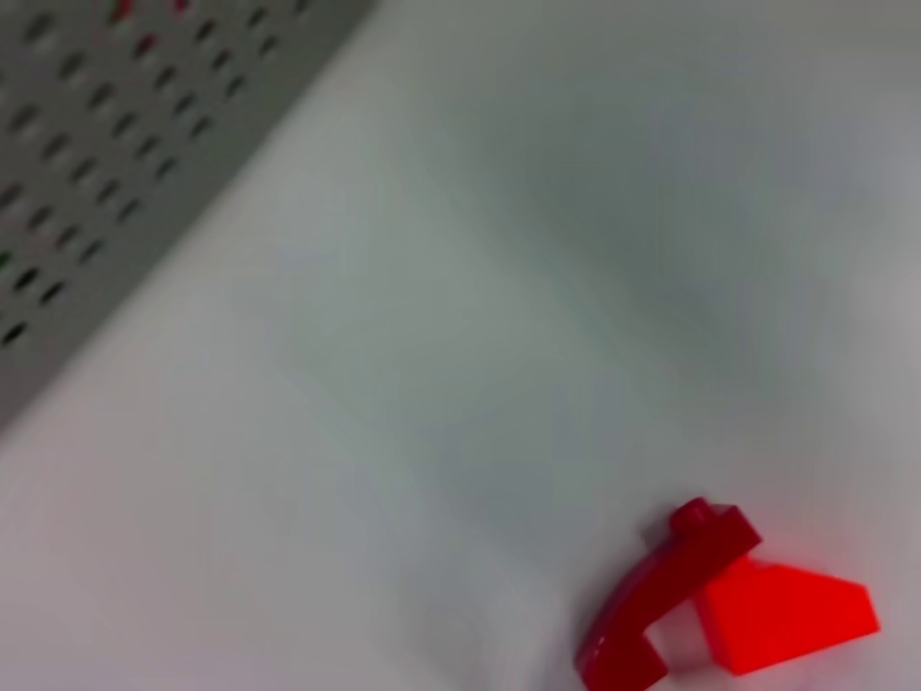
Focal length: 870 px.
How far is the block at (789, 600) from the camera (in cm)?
19.2
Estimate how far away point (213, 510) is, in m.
0.193
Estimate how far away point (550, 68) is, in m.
0.208
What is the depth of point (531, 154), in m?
0.206
